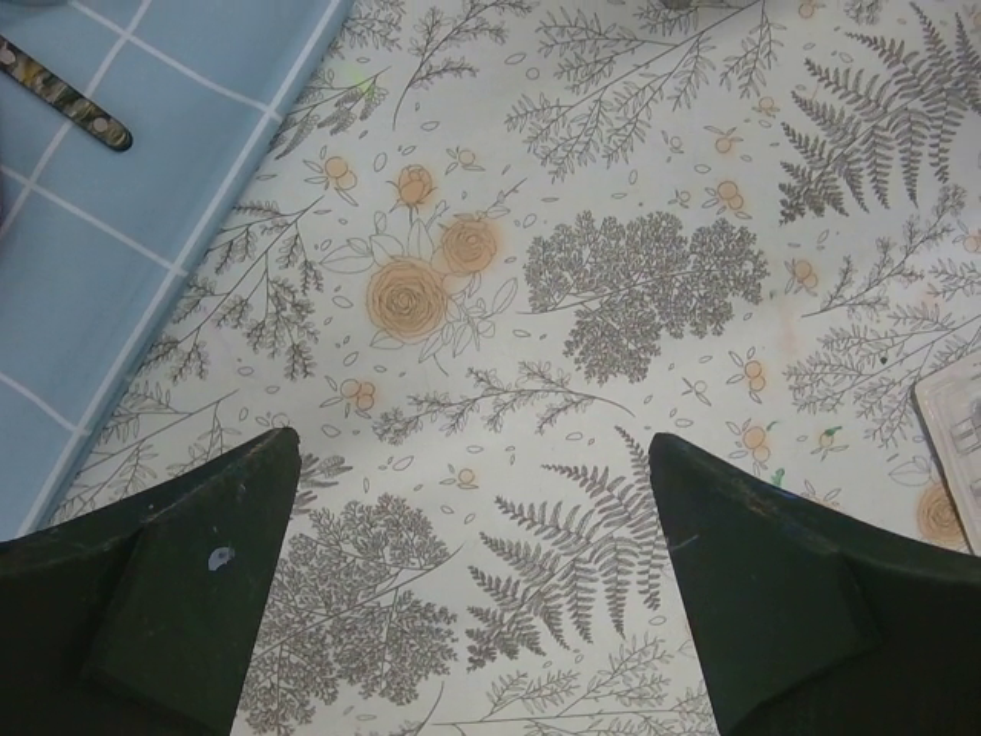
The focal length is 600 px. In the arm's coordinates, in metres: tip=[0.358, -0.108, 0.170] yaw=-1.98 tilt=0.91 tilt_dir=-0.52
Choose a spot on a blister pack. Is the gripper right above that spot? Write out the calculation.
Blister pack: at (958, 460)
Where the gripper would land: (431, 416)
Error right in the picture ≈ 0.297 m
Error up in the picture ≈ -0.024 m
Picture right, in the arm's axes = (cos(yaw), sin(yaw)) = (cos(-1.98), sin(-1.98)) = (-0.398, -0.917)
Picture up, in the arm's axes = (-sin(yaw), cos(yaw)) = (0.917, -0.398)
Move = error right × picture right + error up × picture up = 0.297 × (-0.398, -0.917) + (-0.024) × (0.917, -0.398) = (-0.140, -0.263) m
Goal = tip + move = (0.358, -0.108) + (-0.140, -0.263) = (0.218, -0.371) m
Distance to move = √((-0.140)² + (-0.263)²) = 0.298 m
Lined up (within 0.02 m)? 0.298 ≥ 0.02, so no
